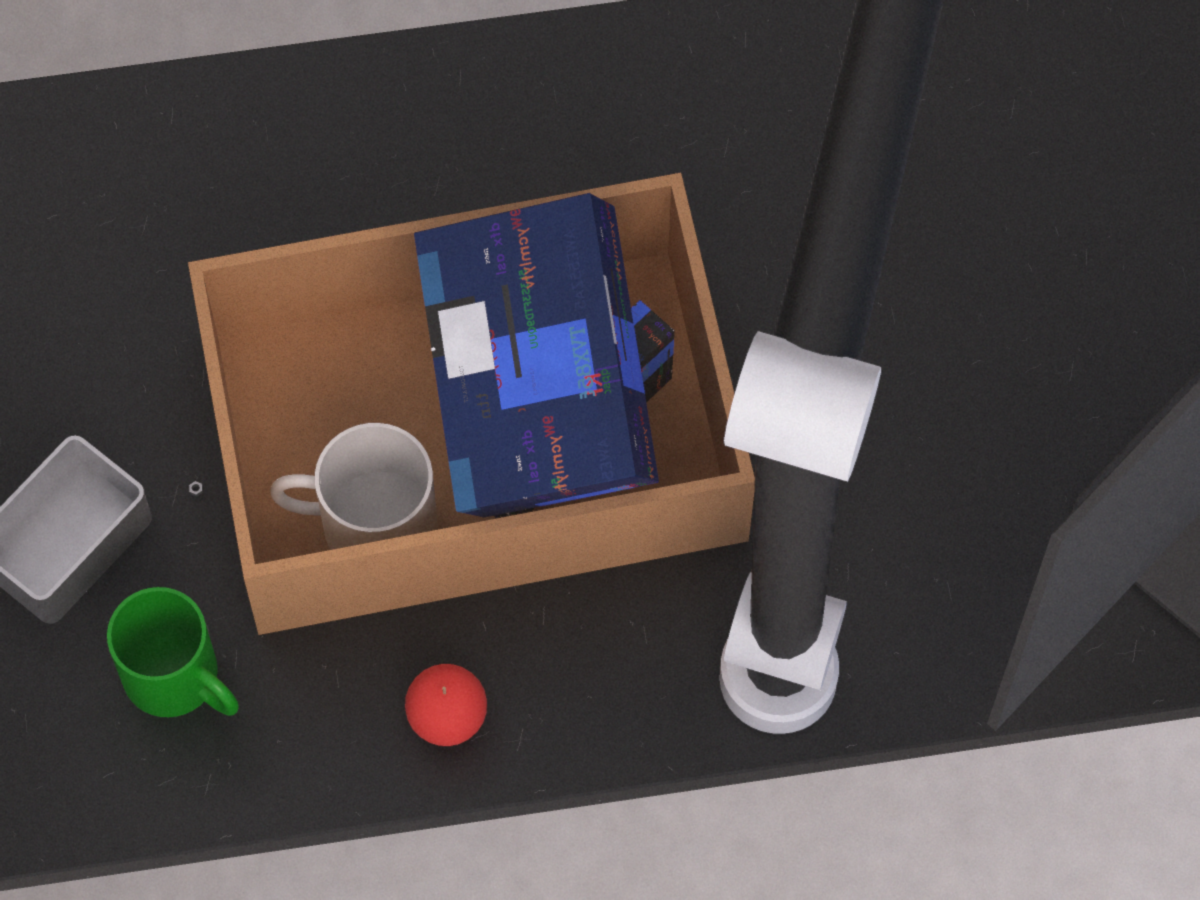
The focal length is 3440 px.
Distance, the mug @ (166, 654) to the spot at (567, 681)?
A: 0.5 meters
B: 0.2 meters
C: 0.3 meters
C
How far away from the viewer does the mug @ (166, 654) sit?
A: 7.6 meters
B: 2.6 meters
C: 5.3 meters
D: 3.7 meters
B
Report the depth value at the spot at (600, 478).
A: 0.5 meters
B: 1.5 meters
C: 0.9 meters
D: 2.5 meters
D
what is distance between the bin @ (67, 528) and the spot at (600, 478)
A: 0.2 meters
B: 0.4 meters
B
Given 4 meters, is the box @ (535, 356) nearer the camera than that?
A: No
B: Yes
B
